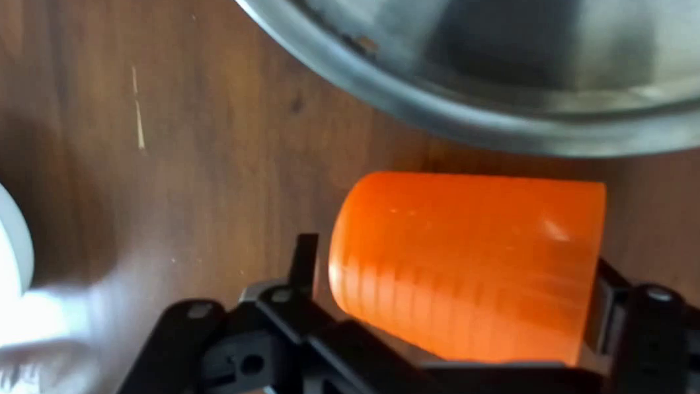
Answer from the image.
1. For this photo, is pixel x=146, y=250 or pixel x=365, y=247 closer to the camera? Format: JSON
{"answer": "pixel x=365, y=247"}
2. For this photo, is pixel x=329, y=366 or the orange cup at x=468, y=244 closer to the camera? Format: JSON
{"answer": "pixel x=329, y=366"}
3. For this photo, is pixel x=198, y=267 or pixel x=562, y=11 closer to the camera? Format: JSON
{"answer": "pixel x=562, y=11"}
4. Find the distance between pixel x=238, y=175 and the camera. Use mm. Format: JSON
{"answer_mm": 243}
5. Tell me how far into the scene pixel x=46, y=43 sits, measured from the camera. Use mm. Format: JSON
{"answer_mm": 251}
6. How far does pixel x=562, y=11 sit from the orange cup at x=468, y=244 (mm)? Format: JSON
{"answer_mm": 78}
